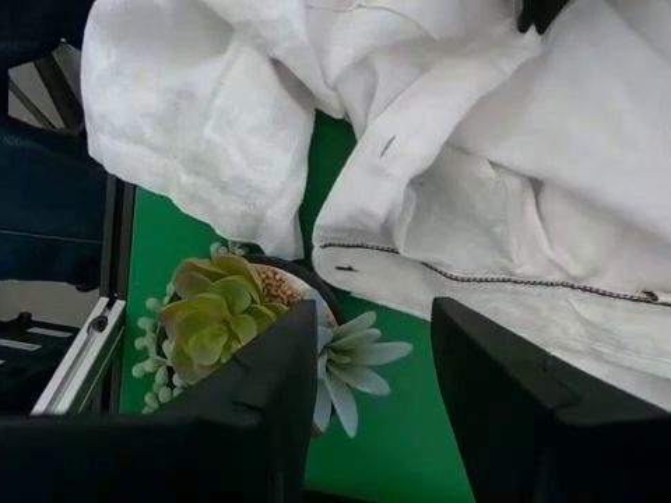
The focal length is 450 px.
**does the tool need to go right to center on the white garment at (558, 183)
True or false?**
true

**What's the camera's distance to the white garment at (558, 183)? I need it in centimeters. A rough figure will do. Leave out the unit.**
23

